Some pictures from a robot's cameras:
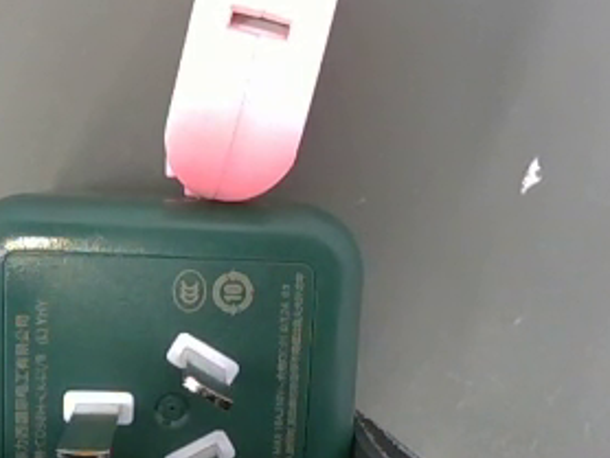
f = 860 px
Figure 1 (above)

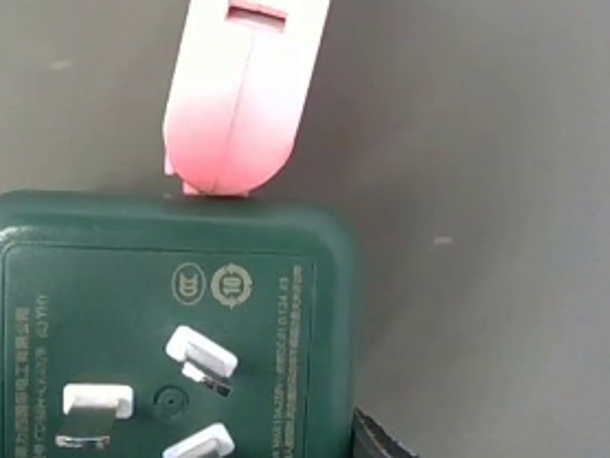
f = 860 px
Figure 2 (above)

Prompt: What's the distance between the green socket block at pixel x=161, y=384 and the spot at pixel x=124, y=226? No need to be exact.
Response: 2cm.

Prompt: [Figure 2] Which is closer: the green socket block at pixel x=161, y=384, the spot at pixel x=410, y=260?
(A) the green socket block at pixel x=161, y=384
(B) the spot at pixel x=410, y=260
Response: (A)

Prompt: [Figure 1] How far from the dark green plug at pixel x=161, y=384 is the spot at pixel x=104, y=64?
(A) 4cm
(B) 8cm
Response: (B)

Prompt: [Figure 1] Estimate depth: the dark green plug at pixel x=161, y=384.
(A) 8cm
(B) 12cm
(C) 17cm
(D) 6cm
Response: (B)

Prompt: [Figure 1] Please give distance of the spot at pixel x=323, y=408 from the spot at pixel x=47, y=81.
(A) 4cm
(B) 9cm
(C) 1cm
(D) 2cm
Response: (B)

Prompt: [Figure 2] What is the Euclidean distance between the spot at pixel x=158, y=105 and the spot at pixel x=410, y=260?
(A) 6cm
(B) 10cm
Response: (A)

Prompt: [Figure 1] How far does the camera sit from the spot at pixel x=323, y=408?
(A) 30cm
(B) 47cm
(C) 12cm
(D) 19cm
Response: (C)

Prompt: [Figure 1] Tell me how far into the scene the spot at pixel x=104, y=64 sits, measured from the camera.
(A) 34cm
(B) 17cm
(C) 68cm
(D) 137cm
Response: (B)

